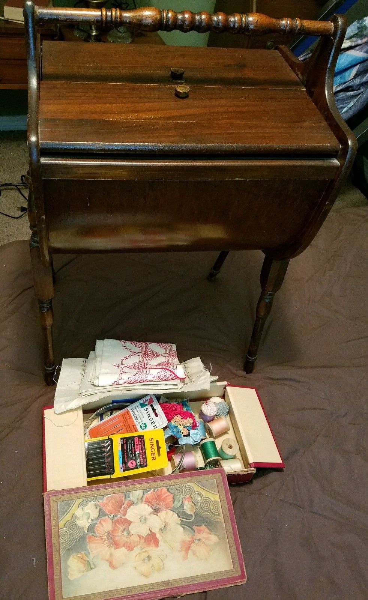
**Need the bigger of the hinged wooden lid @ (169, 121) and the yellow packaging card @ (127, 454).**
The hinged wooden lid

**200 mm of clearance, enough for the wooden sewing cabinet?**
No

**Give your best guess for how wide the yellow packaging card @ (127, 454) is. I need it in millimeters.**
~61 mm

**Can you see whether the hinged wooden lid @ (169, 121) or the cardboard box is farther from the camera?**
The cardboard box

**Counting whichever dimension is longest, which is bigger, the cardboard box or the orange packaging card @ (132, 419)?**
The cardboard box

**What's the straight distance from the orange packaging card @ (132, 419) over to the hinged wooden lid @ (169, 121) in millimeters?**
~449 mm

